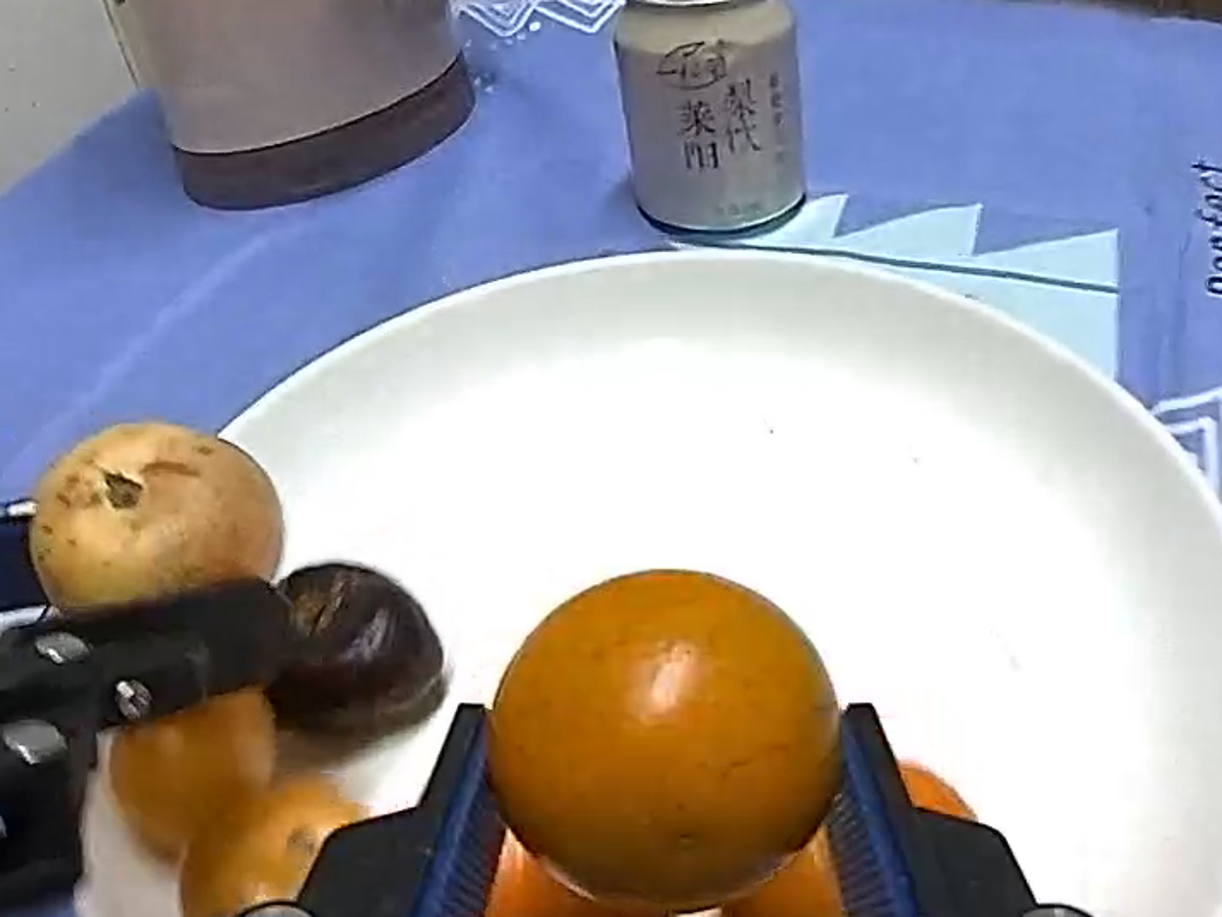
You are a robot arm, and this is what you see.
Operator: If y counts upward from the bottom of the image, does min(y of the round orange fruit located at x=662, y=727, y of the tan round fruit located at x=148, y=511) equal the y of the round orange fruit located at x=662, y=727?
(A) yes (B) no
Robot: (A) yes
Operator: If a person has spotted the tan round fruit located at x=148, y=511, is looking rightward in the picture the right advice for finding the round orange fruit located at x=662, y=727?
(A) no (B) yes
Robot: (B) yes
Operator: If the two objects were actually the same size, which would look smaller in the image, the tan round fruit located at x=148, y=511 or the round orange fruit located at x=662, y=727?
(A) the round orange fruit (B) the tan round fruit
Robot: (B) the tan round fruit
Operator: Placing cropped thumbnails of the round orange fruit located at x=662, y=727 and the tan round fruit located at x=148, y=511 side by side in their original left-to-right order, which would be at the left end, the round orange fruit located at x=662, y=727 or the tan round fruit located at x=148, y=511?
(A) the round orange fruit (B) the tan round fruit
Robot: (B) the tan round fruit
Operator: Starting a slow downward pan at the top of the picture, which would a viewer see before the other: the round orange fruit located at x=662, y=727 or the tan round fruit located at x=148, y=511?
(A) the round orange fruit (B) the tan round fruit
Robot: (B) the tan round fruit
